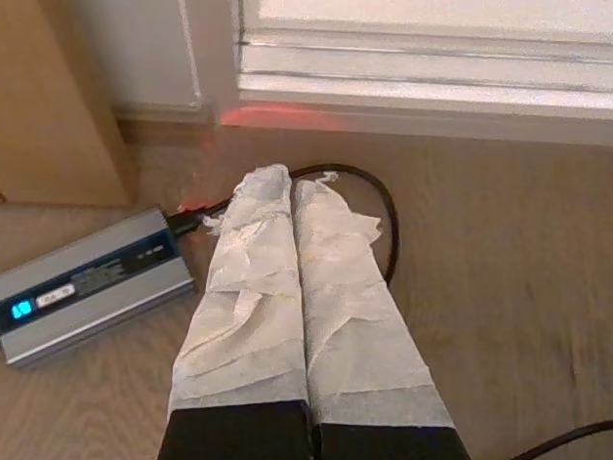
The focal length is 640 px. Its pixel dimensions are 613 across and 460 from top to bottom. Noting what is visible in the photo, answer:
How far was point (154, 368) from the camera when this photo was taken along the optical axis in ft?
2.395

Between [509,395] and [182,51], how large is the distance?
0.532 metres

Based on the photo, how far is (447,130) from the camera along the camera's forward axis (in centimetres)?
85.9

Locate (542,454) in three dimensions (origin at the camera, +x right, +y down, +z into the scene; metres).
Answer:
(0.249, 0.242, 0.725)

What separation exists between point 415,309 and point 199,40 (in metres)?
0.394

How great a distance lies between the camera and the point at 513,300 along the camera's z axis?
0.790m

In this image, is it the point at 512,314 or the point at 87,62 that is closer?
the point at 87,62

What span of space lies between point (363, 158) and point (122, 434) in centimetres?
45.2

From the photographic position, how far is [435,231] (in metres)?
0.815

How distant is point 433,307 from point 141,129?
0.432 metres

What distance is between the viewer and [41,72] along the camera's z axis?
0.519 meters

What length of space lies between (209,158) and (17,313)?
31.0cm

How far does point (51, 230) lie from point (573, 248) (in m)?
0.650

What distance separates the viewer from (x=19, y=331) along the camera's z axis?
0.680 meters

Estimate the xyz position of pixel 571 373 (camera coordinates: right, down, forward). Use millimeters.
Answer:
(294, 161, 762)

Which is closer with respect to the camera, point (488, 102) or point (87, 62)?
point (87, 62)

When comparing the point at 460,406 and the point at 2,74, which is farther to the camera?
the point at 460,406

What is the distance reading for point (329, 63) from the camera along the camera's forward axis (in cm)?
81.1

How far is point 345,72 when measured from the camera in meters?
0.809

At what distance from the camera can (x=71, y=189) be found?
29.05 inches

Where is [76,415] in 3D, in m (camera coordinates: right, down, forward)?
(-0.265, 0.213, 0.706)
